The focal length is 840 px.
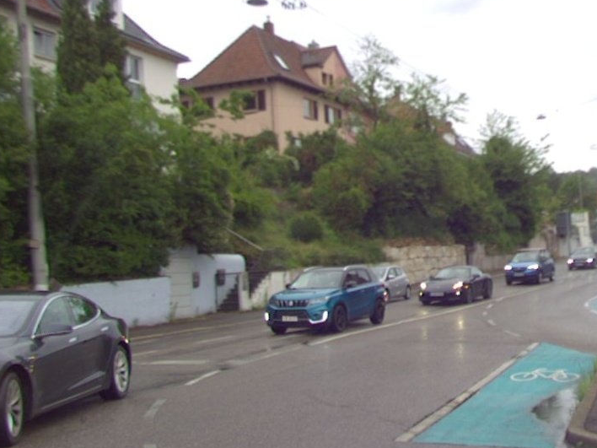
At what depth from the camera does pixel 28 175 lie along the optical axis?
22542 mm

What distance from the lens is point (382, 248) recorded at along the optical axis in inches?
1835

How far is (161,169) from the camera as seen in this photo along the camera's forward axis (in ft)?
89.1

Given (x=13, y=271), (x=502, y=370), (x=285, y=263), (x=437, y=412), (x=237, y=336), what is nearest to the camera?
(x=437, y=412)

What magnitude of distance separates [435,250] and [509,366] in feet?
122

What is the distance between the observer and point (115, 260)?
2592 centimetres

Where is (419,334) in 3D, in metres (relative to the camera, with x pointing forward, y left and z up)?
(22.77, -3.33, -2.95)

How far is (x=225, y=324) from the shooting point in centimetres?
3253

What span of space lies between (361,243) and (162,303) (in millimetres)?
18803

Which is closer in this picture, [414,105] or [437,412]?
[437,412]

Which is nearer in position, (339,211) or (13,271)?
(13,271)

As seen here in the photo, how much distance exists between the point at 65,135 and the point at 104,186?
3.22 m

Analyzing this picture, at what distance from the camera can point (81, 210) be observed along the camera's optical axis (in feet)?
82.7

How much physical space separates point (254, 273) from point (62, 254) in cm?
1232

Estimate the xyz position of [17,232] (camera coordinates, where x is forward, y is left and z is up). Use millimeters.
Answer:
(23185, 7085, -252)

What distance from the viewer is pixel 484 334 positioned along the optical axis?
73.4 ft

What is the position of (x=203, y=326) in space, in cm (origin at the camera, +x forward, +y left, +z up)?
(3190, 338, -372)

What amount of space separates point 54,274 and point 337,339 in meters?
8.10

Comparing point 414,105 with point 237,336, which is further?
point 414,105

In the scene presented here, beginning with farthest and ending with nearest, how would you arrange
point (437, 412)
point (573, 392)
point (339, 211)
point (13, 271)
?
point (339, 211) > point (13, 271) > point (573, 392) > point (437, 412)

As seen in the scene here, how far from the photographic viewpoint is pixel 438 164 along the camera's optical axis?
5135 centimetres

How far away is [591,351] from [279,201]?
3032 cm

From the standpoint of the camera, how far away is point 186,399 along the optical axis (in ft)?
41.2
